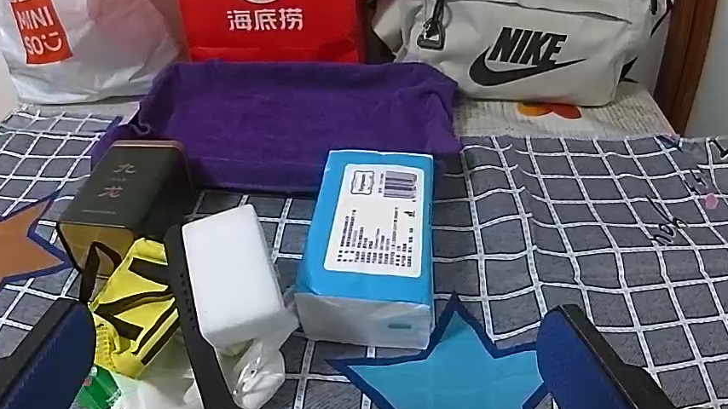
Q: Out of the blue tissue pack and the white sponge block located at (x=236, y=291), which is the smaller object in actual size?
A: white sponge block
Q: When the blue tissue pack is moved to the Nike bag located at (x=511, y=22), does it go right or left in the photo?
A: right
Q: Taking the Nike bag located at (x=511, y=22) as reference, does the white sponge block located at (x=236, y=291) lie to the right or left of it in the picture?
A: left
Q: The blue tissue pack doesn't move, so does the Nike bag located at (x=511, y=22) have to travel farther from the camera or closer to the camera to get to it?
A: closer
